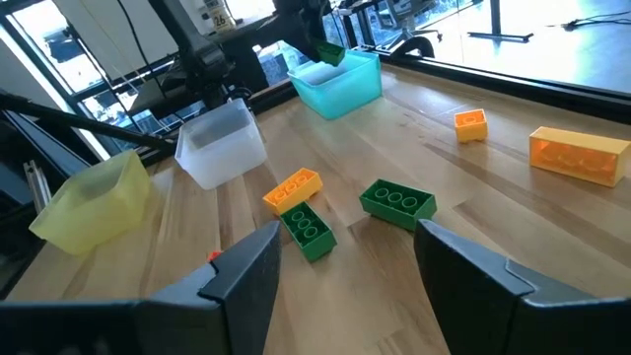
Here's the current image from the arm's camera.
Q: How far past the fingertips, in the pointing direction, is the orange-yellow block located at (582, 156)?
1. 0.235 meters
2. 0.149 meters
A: 2
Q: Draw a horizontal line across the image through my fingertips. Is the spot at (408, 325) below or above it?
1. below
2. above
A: 1
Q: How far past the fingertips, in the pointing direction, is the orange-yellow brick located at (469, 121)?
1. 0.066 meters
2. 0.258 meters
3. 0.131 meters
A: 2
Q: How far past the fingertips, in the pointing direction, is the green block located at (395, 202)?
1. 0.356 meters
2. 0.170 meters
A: 2
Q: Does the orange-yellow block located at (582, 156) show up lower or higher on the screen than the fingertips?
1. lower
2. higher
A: 2
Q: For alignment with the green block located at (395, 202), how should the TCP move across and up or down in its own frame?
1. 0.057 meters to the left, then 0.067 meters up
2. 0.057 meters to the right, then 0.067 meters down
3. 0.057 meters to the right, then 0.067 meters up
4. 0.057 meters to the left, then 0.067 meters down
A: 2
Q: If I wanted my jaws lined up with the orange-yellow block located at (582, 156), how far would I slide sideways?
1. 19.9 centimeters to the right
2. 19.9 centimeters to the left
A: 1
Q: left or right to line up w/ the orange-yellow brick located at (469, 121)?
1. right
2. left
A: 1
